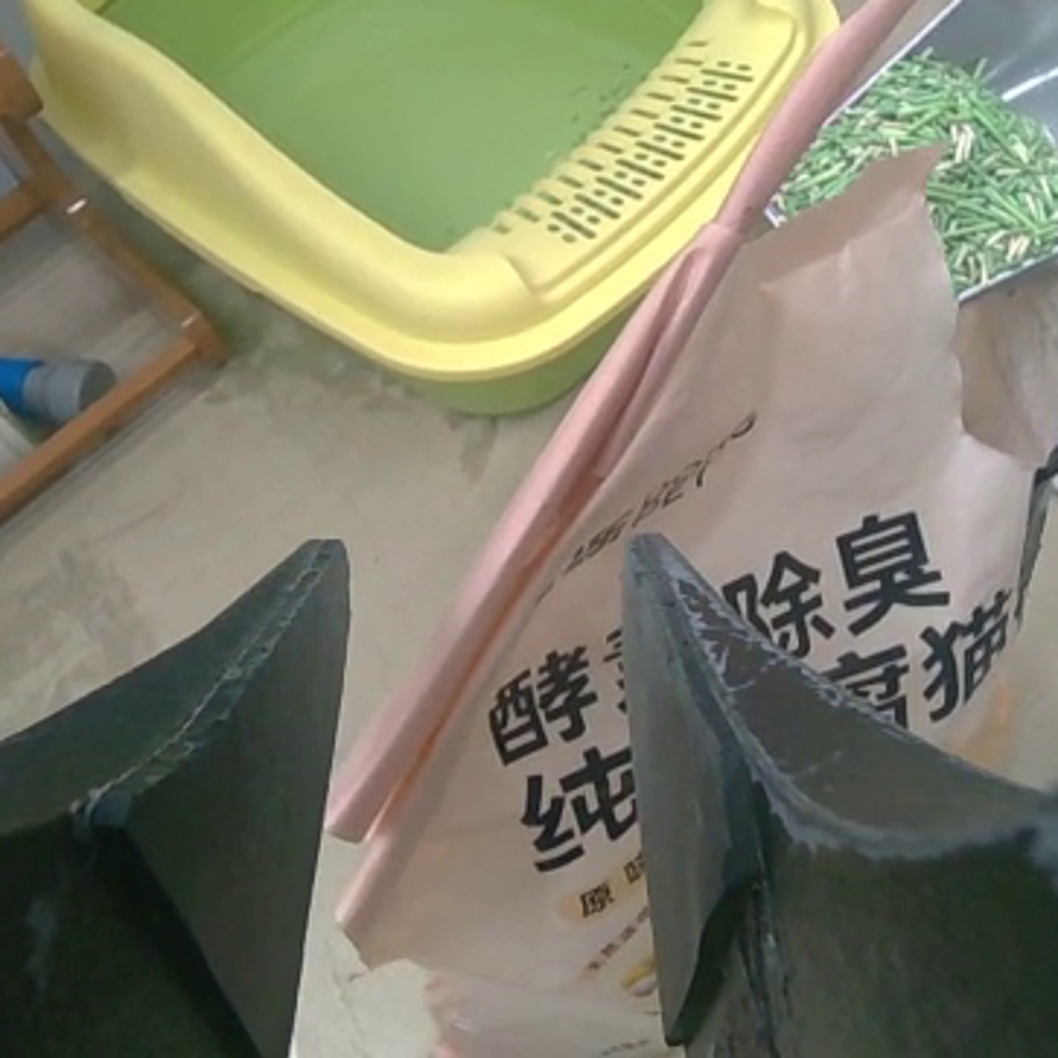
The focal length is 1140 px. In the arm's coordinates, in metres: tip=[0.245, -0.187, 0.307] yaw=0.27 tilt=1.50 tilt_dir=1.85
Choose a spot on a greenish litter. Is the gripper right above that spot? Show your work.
Greenish litter: at (1012, 196)
Where the gripper would land: (583, 801)
Gap right in the image: about 0.110 m
Gap up in the image: about 0.125 m
Image right, in the arm's axes = (cos(yaw), sin(yaw)) = (cos(0.27), sin(0.27)) = (0.964, 0.267)
Image up, in the arm's axes = (-sin(yaw), cos(yaw)) = (-0.267, 0.964)
Move = gap right * image right + gap up * image up = 0.110 * (0.964, 0.267) + 0.125 * (-0.267, 0.964) = (0.073, 0.150) m
Target = tip + move = (0.245, -0.187) + (0.073, 0.150) = (0.318, -0.037) m
Length of the move = sqrt(0.073^2 + 0.150^2) = 0.167 m
Lined up (within 0.02 m)? 0.167 >= 0.02, so no
